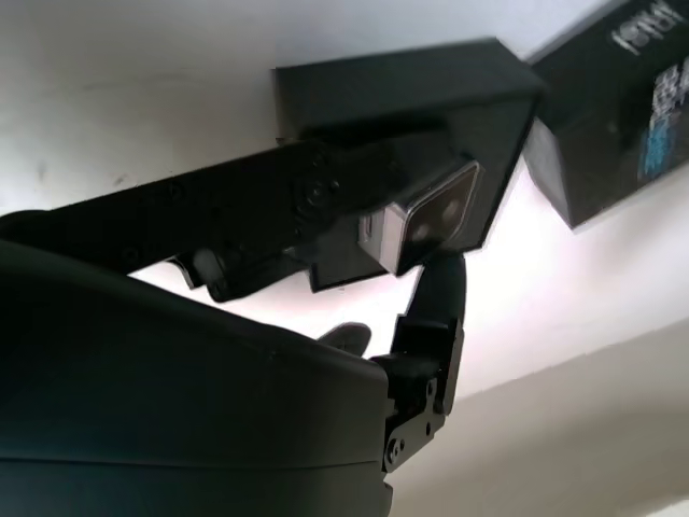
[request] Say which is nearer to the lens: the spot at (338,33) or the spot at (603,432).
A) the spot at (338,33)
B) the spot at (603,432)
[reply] A
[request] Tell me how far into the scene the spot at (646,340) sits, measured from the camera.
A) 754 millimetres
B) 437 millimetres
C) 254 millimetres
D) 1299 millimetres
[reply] A
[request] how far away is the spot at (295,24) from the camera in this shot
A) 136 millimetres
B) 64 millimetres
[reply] A
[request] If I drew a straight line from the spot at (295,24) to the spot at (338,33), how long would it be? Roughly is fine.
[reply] 15 millimetres
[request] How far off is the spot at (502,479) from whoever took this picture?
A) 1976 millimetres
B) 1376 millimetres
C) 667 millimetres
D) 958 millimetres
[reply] C
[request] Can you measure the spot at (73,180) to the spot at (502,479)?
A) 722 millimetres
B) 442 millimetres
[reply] A
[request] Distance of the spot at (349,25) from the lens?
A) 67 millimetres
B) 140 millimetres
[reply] B
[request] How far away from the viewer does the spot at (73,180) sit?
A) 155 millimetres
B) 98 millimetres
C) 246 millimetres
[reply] A
